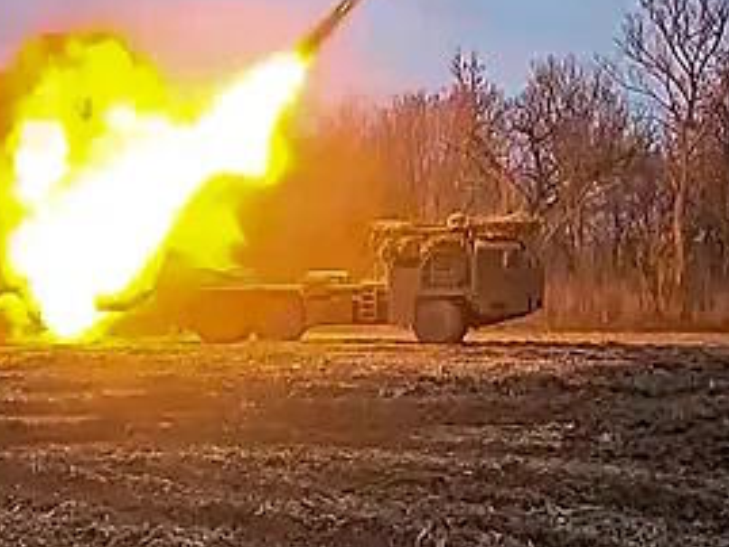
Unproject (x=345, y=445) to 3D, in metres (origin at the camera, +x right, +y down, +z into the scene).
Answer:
(-0.14, 1.34, 13.77)

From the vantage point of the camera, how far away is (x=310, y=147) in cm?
4926

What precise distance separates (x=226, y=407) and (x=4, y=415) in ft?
6.58

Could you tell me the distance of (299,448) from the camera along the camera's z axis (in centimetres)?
1357

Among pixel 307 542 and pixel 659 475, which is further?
pixel 659 475

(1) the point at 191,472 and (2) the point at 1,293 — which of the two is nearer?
(1) the point at 191,472

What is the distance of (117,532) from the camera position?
10.5 m

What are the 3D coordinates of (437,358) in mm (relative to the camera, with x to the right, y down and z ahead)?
(980, 1139, 23354)

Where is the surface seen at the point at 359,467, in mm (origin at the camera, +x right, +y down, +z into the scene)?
(-35, 1393, 12666)

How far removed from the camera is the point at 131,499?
1151 cm

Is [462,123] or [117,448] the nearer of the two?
[117,448]

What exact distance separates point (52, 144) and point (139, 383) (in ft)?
40.3

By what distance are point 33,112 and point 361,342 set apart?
24.2 ft

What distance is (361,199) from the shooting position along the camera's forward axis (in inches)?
2019

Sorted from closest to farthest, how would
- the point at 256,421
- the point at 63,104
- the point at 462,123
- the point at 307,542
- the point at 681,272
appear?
the point at 307,542 < the point at 256,421 < the point at 63,104 < the point at 681,272 < the point at 462,123

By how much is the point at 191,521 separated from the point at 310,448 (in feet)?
9.39

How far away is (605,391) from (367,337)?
14.0 metres

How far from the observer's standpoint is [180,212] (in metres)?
29.4

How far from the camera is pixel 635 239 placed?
51.0 metres

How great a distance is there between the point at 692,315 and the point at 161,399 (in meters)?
26.7

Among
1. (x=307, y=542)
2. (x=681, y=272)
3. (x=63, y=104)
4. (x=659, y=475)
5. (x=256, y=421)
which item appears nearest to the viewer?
(x=307, y=542)

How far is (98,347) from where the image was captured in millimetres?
26913

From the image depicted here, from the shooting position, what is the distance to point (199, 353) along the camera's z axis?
24767 mm
